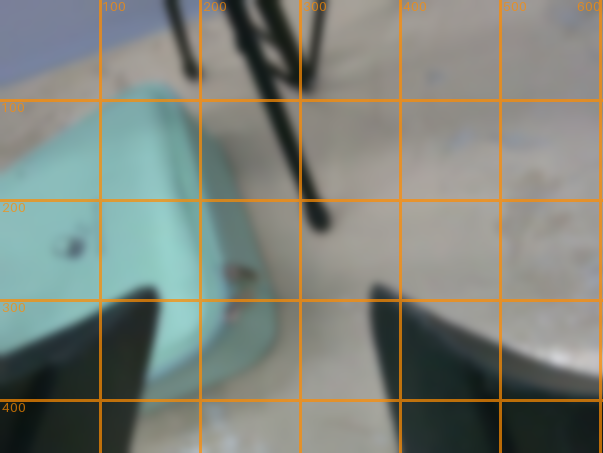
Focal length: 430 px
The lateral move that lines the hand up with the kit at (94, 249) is 0.13 meters left.
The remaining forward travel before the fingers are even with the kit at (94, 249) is 0.12 meters.
